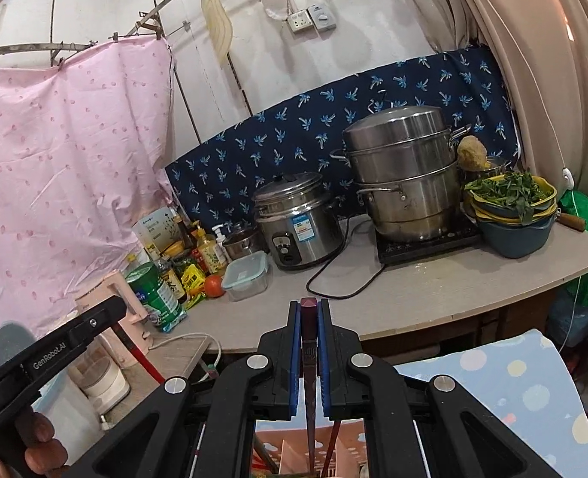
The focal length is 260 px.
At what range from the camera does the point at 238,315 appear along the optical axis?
71.6 centimetres

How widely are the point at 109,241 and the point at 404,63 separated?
122.0 centimetres

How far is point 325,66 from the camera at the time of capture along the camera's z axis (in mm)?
892

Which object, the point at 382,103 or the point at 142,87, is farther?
the point at 142,87

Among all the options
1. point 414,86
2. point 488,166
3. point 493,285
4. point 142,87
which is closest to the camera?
point 493,285

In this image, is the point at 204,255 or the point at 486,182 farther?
the point at 204,255

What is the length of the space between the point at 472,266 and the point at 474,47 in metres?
0.801

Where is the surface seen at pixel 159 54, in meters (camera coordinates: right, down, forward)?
(-0.639, -0.851, 0.893)

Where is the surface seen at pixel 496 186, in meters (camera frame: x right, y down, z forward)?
(0.440, -0.118, 0.451)

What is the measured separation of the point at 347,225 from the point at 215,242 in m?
0.519

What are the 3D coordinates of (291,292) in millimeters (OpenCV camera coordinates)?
(-7, 147, 730)

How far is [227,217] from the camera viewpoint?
118.5 cm

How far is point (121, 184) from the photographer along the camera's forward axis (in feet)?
2.878

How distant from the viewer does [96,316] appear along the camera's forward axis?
0.140 m

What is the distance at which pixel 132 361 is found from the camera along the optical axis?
58.6 centimetres

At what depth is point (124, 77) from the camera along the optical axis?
31.49 inches

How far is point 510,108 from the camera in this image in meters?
0.599

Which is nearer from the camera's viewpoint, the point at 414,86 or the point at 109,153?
the point at 414,86

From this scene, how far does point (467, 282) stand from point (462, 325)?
161mm

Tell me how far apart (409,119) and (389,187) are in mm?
163

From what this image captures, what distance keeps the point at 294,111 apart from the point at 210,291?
0.695m

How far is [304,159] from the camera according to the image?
959 mm

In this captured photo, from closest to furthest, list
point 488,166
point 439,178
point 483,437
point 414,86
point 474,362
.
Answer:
1. point 483,437
2. point 474,362
3. point 439,178
4. point 488,166
5. point 414,86
